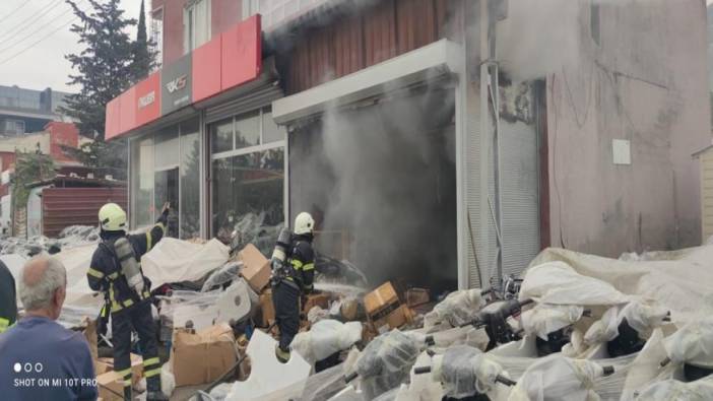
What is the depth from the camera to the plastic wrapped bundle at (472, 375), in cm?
226.8
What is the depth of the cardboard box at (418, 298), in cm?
684.4
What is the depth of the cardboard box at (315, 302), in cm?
681.2
